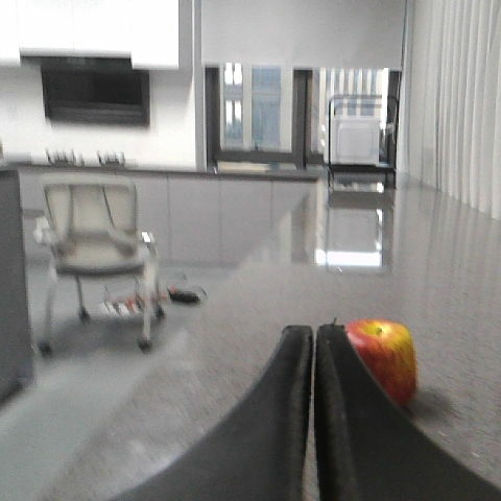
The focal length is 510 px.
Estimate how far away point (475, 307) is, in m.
0.715
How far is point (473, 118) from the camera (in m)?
1.934
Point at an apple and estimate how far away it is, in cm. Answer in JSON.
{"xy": [383, 344], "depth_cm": 41.6}
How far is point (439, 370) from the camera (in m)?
0.510
